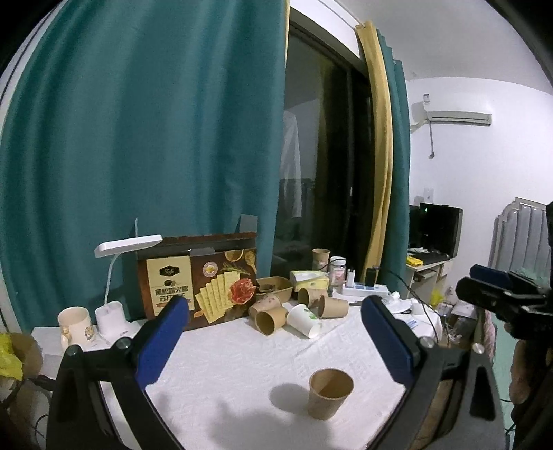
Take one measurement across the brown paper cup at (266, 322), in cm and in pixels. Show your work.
True size ~ 8.6 cm
Edge pixels: (255, 325), (286, 317)
Size in the image = sqrt((286 - 255)**2 + (325 - 317)**2) = 32 px
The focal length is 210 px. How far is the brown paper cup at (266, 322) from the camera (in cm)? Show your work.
Distance from the camera = focal length * true size / size in the image = 210 * 8.6 / 32 = 56.4 cm
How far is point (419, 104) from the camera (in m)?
1.617
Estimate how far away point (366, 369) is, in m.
0.377
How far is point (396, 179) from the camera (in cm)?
108.3
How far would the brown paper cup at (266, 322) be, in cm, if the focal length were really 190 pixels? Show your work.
Distance from the camera = focal length * true size / size in the image = 190 * 8.6 / 32 = 51.1 cm
